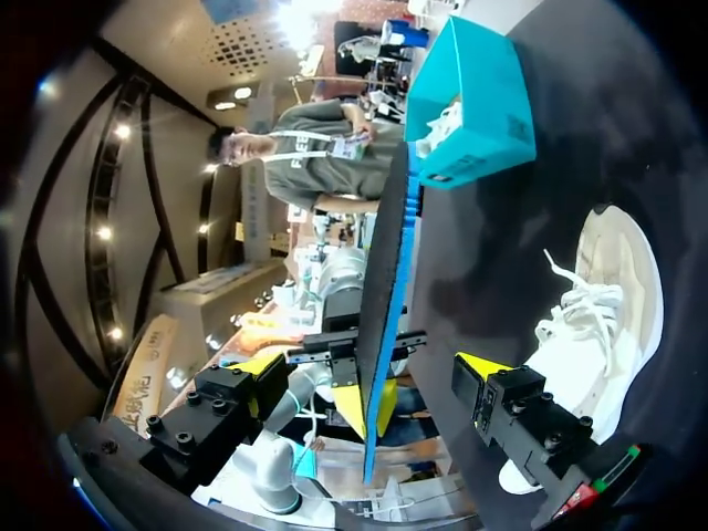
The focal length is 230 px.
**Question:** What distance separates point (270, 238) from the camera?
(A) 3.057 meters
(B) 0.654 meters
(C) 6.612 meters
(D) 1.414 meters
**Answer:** C

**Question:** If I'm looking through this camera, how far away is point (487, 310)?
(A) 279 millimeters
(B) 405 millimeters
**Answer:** B

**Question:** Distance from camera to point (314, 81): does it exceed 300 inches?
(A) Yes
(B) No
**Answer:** B

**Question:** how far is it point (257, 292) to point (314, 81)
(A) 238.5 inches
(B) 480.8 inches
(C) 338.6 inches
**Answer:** A

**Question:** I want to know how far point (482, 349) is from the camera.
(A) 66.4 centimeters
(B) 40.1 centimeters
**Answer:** B

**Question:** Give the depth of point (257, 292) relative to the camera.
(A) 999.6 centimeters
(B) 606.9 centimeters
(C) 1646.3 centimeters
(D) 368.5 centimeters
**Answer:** B

